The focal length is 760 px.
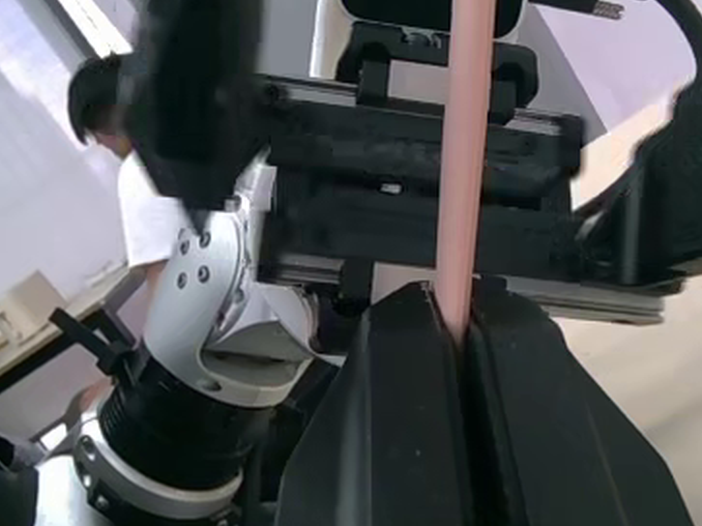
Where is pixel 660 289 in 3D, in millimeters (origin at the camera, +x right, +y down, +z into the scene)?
(50, 4, 123)

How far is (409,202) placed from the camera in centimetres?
12.7

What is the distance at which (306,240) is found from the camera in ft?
0.419

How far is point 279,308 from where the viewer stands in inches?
8.74

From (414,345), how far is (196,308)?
17.9 centimetres

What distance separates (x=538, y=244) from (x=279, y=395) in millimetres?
158

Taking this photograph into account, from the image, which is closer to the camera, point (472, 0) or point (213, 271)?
point (472, 0)

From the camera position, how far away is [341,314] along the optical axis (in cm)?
13.4

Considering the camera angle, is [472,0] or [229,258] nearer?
[472,0]

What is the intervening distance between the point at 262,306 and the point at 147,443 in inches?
3.21

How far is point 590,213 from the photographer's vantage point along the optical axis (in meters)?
0.134

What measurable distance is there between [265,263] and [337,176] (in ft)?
0.066

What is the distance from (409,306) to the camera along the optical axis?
0.081m

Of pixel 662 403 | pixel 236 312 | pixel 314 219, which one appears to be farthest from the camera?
pixel 662 403

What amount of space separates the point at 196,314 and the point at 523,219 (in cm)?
13.8

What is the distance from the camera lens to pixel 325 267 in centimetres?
12.9

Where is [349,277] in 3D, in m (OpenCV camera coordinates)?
(0.000, 0.002, 0.123)

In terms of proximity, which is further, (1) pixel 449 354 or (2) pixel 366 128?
(2) pixel 366 128

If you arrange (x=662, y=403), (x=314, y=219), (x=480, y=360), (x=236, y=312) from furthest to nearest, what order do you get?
(x=662, y=403) → (x=236, y=312) → (x=314, y=219) → (x=480, y=360)

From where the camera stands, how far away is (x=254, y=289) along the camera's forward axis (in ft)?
0.747

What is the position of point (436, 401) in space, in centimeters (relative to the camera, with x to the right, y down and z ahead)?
(0.8, 1.2, 6.8)

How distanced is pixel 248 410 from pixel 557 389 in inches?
8.31

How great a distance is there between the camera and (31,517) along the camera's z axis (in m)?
0.276
